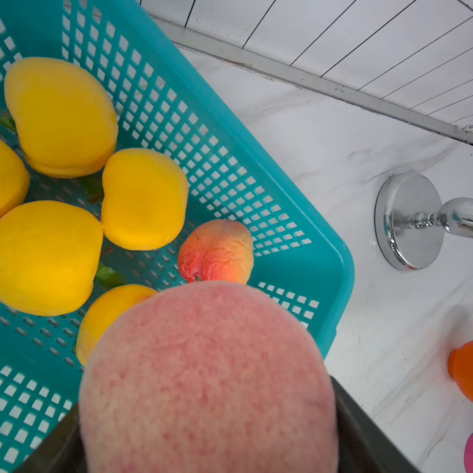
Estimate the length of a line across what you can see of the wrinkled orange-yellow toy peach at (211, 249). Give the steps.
Real size ~ 6.4 cm
Edge pixels: (179, 249), (253, 251)
Size in the image = sqrt((253 - 179)**2 + (251 - 249)**2) = 74 px
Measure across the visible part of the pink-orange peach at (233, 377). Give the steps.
Real size ~ 6.3 cm
Edge pixels: (83, 377), (329, 377)
Size in the image = 329 - 83 = 246 px
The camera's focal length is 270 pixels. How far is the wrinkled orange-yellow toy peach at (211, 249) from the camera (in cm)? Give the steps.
Depth = focal length * real size / size in the image = 270 * 6.4 / 74 = 23.4 cm
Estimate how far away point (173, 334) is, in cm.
6.8
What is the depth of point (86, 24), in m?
0.18
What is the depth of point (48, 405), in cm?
20.3
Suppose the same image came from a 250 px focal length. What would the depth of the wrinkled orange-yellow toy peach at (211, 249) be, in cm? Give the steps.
Depth = focal length * real size / size in the image = 250 * 6.4 / 74 = 21.6 cm
